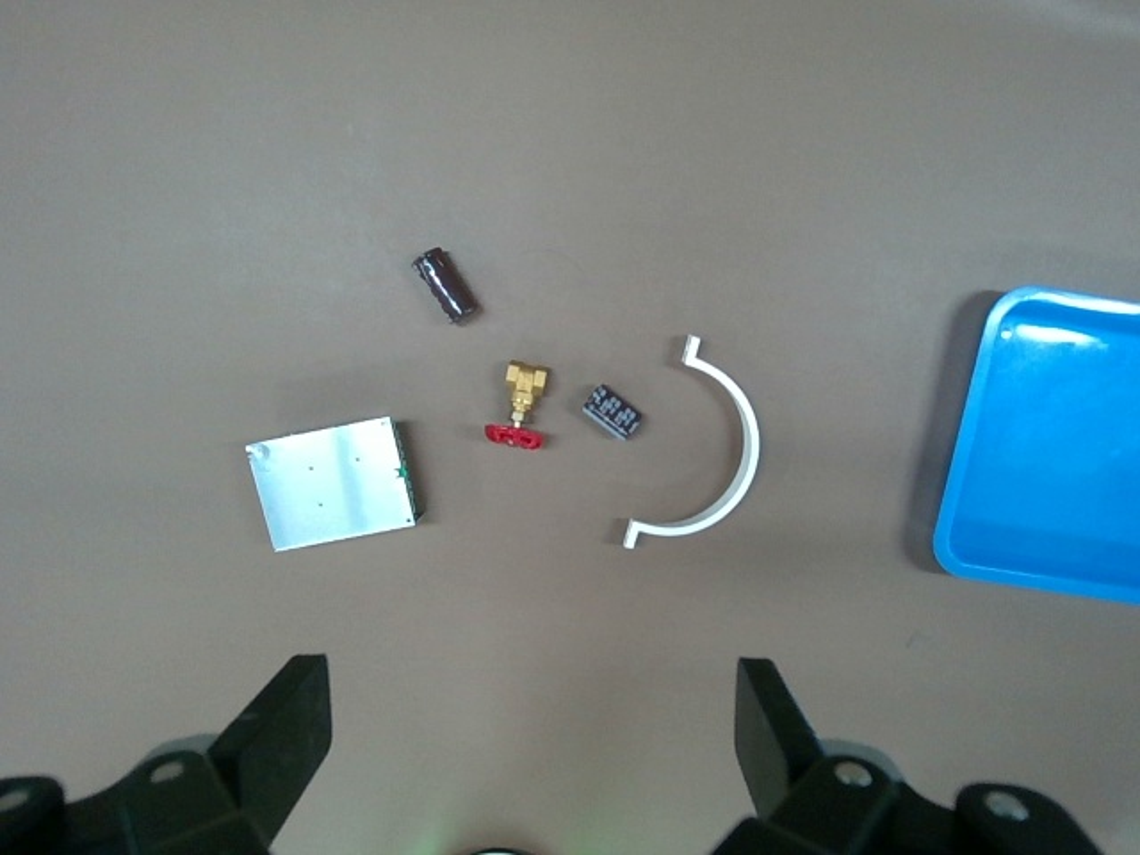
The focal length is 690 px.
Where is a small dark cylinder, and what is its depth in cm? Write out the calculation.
Location: (446, 285)
Opposite edges: (424, 251), (470, 317)
Apparent span = √((470 − 424)² + (317 − 251)²) = 80 px
True span ≈ 6.7 cm
Distance from the camera = focal length × true span ÷ apparent span = 690 × 6.7 ÷ 80 = 57.8 cm
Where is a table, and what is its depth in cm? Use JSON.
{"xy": [531, 731], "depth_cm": 67.6}
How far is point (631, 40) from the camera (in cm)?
58.1
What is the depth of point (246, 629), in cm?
65.8
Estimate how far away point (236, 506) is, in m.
0.64
